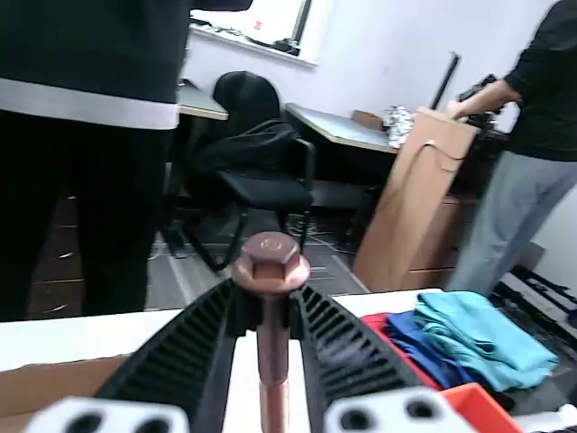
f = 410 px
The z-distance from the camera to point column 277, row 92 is two thousand one hundred ten millimetres.
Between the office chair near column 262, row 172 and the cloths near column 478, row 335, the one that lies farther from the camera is the office chair.
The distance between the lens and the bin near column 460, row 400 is four hundred seventy-five millimetres.
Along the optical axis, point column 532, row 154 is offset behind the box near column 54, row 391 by one thousand one hundred twenty-five millimetres.
